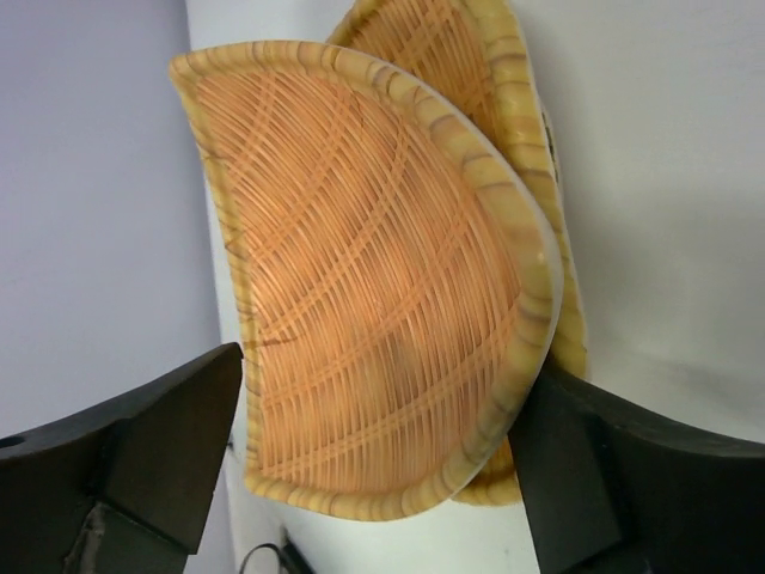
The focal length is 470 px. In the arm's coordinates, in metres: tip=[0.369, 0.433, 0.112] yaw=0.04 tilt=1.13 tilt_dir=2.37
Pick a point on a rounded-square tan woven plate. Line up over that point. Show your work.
Rounded-square tan woven plate: at (395, 257)
Where the gripper would land: (445, 335)
Error right in the image ≈ -0.035 m
Error up in the image ≈ 0.024 m
Image right, in the arm's axes = (cos(yaw), sin(yaw)) = (cos(0.04), sin(0.04)) = (0.999, 0.040)
Image up, in the arm's axes = (-sin(yaw), cos(yaw)) = (-0.040, 0.999)
Move = error right × image right + error up × image up = -0.035 × (0.999, 0.040) + 0.024 × (-0.040, 0.999) = (-0.036, 0.023) m
Target = tip + move = (0.369, 0.433) + (-0.036, 0.023) = (0.333, 0.456) m
Distance to move = √((-0.036)² + 0.023²) = 0.043 m
Lined up already (within 0.02 m)? 0.043 ≥ 0.02, so no
